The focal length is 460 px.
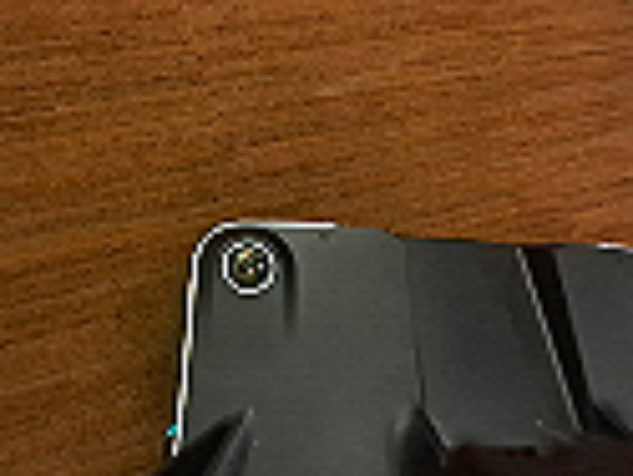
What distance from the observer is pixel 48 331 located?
26.72 inches

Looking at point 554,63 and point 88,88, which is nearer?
point 88,88

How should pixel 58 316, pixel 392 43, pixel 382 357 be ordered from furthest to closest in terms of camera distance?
pixel 392 43 → pixel 58 316 → pixel 382 357

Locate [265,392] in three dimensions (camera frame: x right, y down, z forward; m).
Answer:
(-0.046, 0.141, 0.421)

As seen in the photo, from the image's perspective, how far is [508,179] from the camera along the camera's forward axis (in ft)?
2.890

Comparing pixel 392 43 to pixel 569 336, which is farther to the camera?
pixel 392 43

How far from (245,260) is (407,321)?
17.6 cm

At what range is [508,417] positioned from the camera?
0.479 m

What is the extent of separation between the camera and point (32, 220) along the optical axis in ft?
2.339

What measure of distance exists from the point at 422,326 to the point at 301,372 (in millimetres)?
149

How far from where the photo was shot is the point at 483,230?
0.834 metres

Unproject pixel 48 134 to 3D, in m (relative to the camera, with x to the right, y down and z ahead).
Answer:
(-0.439, -0.170, 0.755)

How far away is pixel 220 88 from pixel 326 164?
231 millimetres

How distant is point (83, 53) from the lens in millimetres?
792

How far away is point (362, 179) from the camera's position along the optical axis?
82.3cm

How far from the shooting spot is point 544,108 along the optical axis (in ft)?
3.048

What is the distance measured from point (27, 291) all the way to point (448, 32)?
0.883 m
